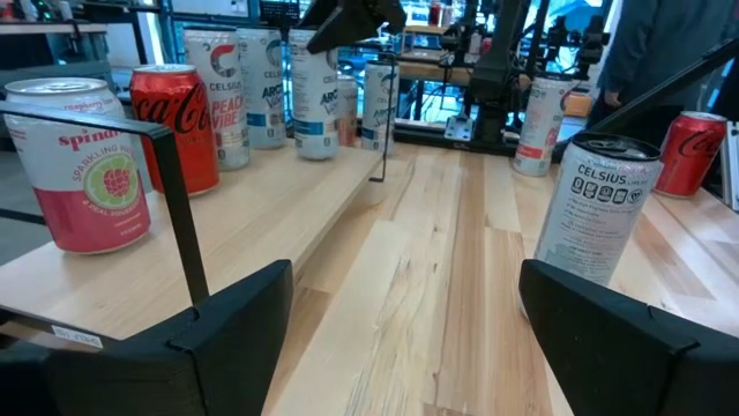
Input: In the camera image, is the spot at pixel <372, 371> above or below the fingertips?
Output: Below.
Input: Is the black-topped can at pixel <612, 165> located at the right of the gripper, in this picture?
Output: Yes.
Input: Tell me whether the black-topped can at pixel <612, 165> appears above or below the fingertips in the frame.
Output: Above.
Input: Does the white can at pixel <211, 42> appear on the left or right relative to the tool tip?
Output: Left.
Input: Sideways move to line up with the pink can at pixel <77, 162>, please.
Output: Left by 0.202m.
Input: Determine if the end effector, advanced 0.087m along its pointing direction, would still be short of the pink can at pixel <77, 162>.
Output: Yes.
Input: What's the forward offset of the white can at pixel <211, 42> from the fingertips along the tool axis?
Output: 0.320m.
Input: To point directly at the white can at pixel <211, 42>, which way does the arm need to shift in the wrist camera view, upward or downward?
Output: Up.
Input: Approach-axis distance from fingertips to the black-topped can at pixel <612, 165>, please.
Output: 0.138m.
